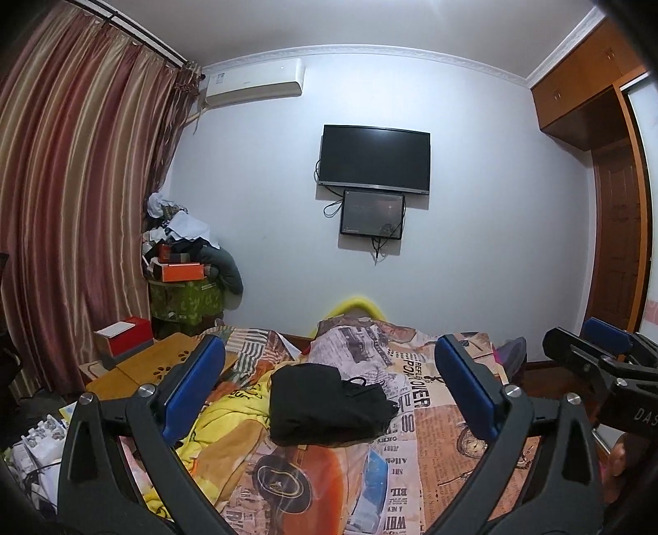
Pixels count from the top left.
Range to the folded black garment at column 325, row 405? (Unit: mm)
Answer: 496 millimeters
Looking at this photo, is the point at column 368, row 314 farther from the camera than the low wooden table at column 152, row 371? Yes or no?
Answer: yes
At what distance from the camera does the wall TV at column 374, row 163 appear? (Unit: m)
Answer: 1.485 meters
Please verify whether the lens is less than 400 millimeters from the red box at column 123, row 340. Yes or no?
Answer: no
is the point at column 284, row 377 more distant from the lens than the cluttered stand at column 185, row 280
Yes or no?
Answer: no
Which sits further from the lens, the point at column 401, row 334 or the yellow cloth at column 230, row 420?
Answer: the point at column 401, row 334
